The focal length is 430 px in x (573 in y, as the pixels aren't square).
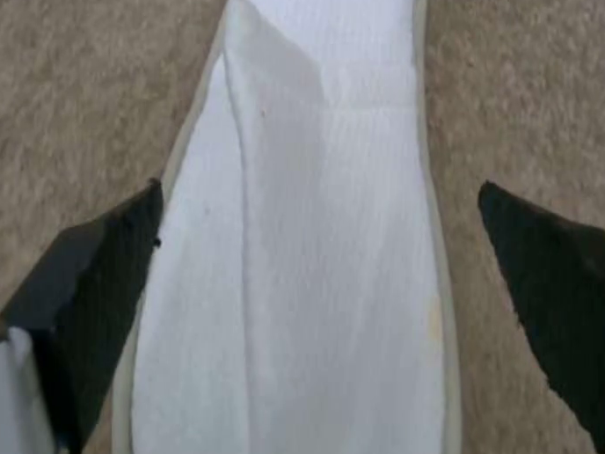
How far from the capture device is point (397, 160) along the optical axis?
0.521 feet

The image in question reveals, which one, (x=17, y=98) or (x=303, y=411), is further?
(x=17, y=98)

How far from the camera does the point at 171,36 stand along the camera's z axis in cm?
17.6

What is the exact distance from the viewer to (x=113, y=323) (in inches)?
3.59

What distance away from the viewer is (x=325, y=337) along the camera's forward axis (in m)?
0.14

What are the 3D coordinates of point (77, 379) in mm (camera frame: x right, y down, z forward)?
(-42, 21, 77)

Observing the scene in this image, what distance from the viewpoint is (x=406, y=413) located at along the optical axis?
13.5 centimetres

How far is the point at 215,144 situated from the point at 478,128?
111 mm

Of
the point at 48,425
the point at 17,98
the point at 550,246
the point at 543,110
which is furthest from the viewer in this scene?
the point at 543,110

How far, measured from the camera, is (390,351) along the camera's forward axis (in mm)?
140

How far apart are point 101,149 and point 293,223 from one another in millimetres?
79

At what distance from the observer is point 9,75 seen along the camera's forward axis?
15.9 cm

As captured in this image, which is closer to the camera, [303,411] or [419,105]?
[303,411]

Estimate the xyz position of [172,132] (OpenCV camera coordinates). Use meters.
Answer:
(-0.052, -0.028, 0.164)

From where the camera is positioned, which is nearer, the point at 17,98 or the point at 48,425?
the point at 48,425

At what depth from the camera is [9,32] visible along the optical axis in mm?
164

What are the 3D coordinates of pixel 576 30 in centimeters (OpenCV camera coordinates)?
(12.8, -6.9, 19.6)

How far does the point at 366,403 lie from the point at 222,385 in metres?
0.05

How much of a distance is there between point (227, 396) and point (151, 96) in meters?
0.10

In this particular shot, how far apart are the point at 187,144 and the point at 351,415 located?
3.64 inches

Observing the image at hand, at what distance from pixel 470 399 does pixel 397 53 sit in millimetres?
104

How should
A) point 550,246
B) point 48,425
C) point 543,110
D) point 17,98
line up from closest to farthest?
point 48,425 < point 550,246 < point 17,98 < point 543,110

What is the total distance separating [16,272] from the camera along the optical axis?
0.14 metres
